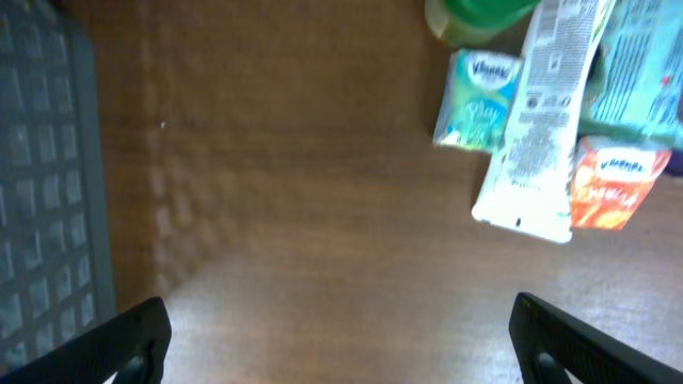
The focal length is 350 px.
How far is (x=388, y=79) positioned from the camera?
0.299 meters

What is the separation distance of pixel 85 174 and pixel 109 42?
0.396ft

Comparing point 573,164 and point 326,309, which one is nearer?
point 573,164

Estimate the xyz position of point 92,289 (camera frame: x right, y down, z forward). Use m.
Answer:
(-0.225, 0.087, 0.308)

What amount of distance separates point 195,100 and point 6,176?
0.473 ft

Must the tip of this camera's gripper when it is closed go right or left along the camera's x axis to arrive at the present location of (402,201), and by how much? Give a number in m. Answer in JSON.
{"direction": "right", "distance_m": 0.056}

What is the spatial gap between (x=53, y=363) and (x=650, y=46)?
345 mm

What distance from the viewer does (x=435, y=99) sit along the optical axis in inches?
11.77

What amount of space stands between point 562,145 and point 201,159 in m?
0.301

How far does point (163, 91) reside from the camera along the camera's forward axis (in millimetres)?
313

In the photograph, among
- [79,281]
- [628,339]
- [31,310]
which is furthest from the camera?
[628,339]

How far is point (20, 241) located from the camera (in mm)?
230

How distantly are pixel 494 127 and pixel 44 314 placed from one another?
365mm

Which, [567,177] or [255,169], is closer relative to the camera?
[567,177]

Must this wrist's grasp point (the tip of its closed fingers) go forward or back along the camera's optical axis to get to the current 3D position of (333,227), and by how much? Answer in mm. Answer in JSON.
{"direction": "forward", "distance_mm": 231}

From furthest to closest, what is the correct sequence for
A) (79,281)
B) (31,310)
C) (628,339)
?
(628,339)
(79,281)
(31,310)

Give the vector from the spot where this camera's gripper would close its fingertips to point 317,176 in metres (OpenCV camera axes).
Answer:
(-0.022, -0.049, 0.223)

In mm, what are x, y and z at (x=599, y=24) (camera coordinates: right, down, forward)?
(174, -115, 232)

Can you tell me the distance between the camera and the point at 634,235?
12.13 inches

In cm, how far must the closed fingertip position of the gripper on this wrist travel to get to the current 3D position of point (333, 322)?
26.8

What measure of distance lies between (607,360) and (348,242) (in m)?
0.270

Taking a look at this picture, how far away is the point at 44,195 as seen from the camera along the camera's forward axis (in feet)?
0.815

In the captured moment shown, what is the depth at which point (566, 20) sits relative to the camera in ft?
0.784

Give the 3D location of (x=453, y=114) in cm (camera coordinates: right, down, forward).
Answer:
(8.6, -6.1, 27.0)

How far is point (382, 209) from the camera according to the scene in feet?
1.050

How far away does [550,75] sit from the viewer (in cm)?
24.8
